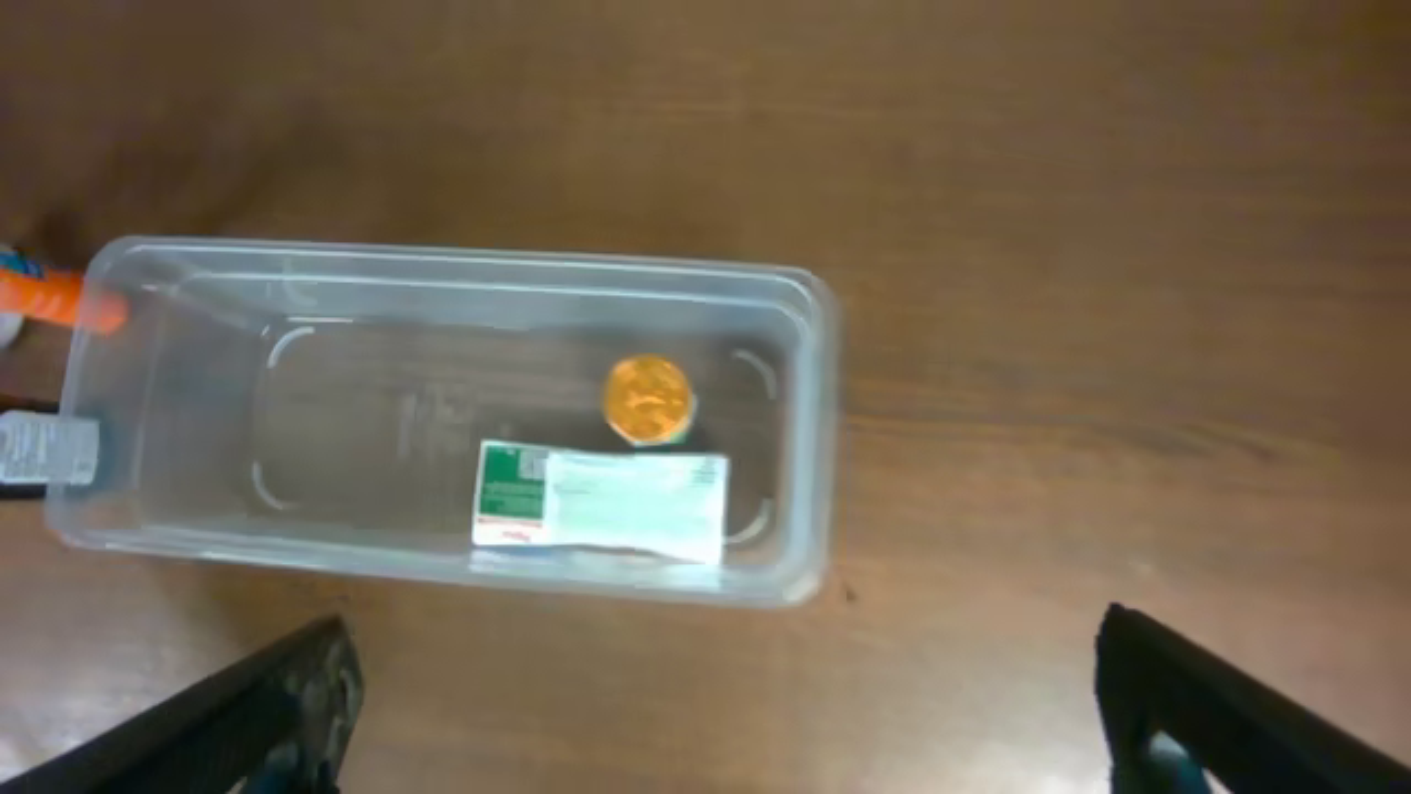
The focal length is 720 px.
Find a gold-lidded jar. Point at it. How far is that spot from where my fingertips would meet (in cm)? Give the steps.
Where the fingertips would meet: at (697, 657), depth ≈ 9.5 cm
Gold-lidded jar: at (649, 398), depth ≈ 32.7 cm
Ahead = object depth - fingertip depth = 32.7 - 9.5 = 23.2 cm
Right of the fingertips ≈ -2.2 cm
Down from the fingertips ≈ -3.3 cm
Distance = √(ahead² + right² + down²) = √(23.2² + (-2.2)² + (-3.3)²) = 23.5 cm
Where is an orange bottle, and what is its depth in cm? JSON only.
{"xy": [40, 290], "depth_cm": 36.1}
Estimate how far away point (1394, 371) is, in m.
0.364
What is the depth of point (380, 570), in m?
0.290
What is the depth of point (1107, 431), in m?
0.368
